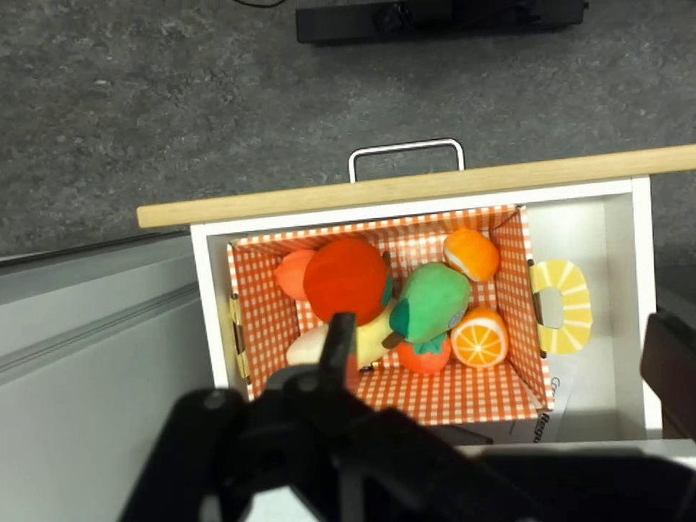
**Question:** What's the minimum gripper opening that fits around the green toy near [430, 309]? (in meters) Leave out the unit.
**Answer:** 0.060

